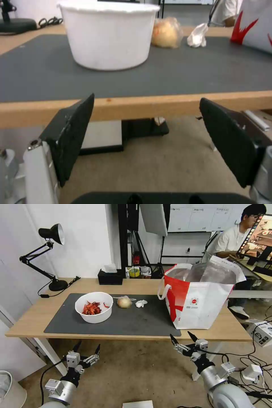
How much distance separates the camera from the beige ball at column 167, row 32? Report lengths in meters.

0.420 metres.

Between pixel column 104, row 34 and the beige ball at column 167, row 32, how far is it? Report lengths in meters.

0.238 metres.

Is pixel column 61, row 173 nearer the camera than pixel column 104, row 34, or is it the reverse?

Pixel column 61, row 173.

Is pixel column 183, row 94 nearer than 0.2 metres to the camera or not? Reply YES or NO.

NO.

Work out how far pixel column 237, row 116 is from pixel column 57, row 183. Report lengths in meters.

0.115 metres.

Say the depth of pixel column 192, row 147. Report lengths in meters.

1.201 metres.

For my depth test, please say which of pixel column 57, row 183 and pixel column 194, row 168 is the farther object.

Pixel column 194, row 168.

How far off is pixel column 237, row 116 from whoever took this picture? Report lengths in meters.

0.088 metres.

